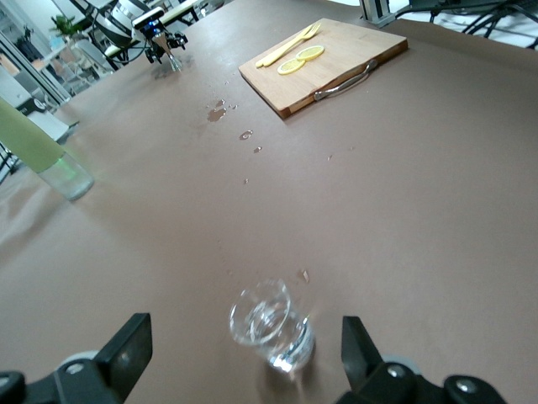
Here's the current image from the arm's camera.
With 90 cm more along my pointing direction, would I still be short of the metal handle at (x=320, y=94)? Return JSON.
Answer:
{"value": false}
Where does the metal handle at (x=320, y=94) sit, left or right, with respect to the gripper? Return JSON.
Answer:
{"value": "right"}
